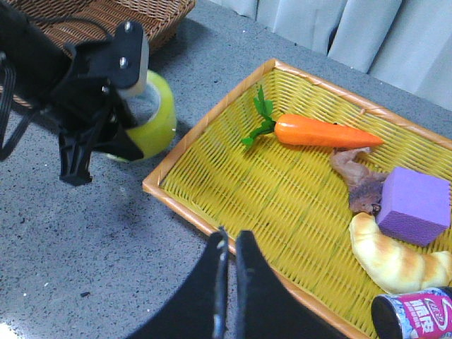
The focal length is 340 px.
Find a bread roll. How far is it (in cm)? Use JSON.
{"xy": [395, 258], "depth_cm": 35.5}
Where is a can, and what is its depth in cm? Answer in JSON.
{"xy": [413, 313], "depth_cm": 31.0}
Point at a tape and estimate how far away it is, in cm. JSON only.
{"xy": [154, 120], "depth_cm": 38.7}
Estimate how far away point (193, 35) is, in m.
0.647
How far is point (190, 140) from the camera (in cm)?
40.5
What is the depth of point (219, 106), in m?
0.439
